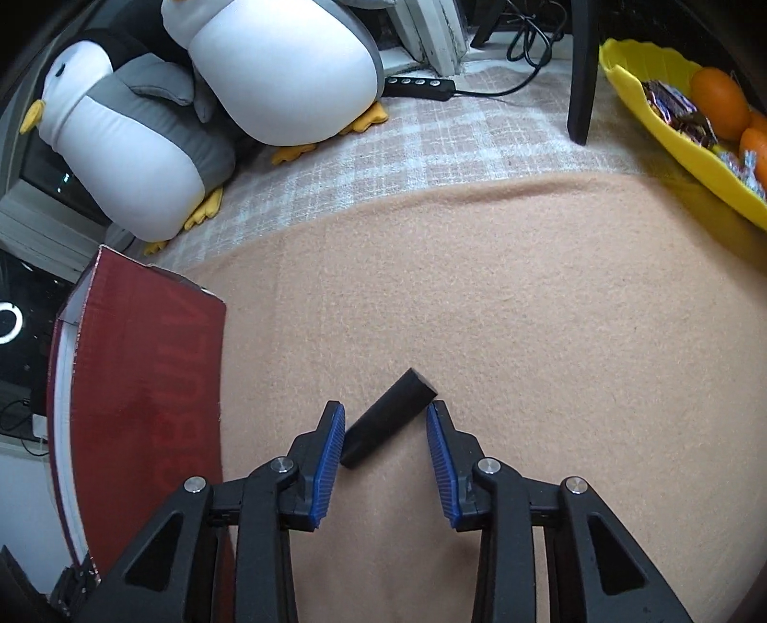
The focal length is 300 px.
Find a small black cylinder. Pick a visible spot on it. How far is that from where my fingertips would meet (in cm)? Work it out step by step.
Where the fingertips would meet: at (387, 414), depth ≈ 12.9 cm
Small black cylinder: at (411, 394), depth ≈ 12.0 cm
Ahead = object depth - fingertip depth = 12.0 - 12.9 = -0.9 cm
Right of the fingertips ≈ 1.0 cm
Down from the fingertips ≈ -1.1 cm
Total distance = sqrt(ahead^2 + right^2 + down^2) = sqrt((-0.9)^2 + 1.0^2 + (-1.1)^2) = 1.7 cm
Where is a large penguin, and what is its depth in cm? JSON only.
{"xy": [168, 158], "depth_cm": 17.1}
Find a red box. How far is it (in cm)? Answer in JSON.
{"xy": [134, 373], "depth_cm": 11.2}
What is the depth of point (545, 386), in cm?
11.3
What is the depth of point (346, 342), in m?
0.15
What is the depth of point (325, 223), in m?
0.17
